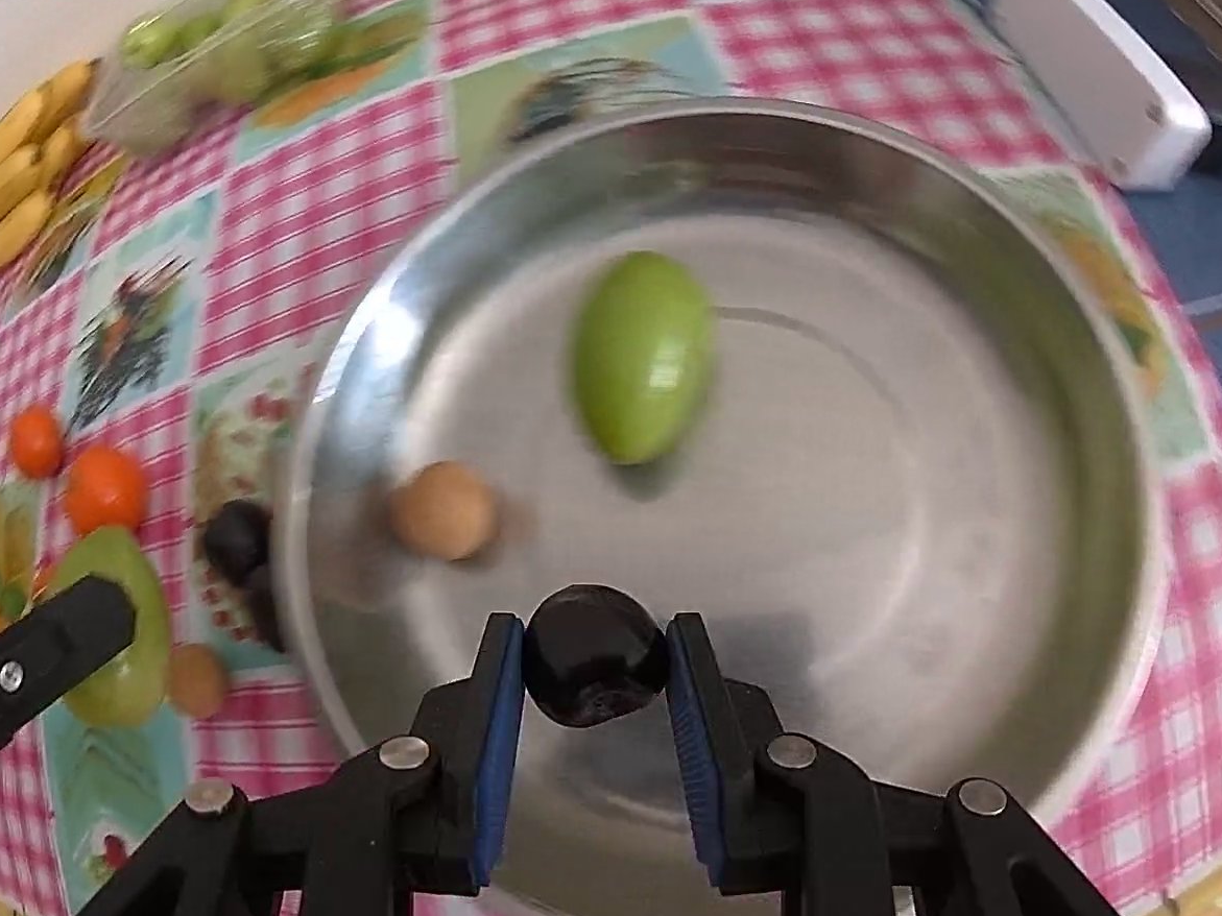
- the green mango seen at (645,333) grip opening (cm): 3.7
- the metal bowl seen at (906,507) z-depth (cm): 15.9
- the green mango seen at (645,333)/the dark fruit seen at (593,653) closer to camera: dark fruit
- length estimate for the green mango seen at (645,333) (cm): 5.5
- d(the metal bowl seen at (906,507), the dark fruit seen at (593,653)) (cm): 10.1
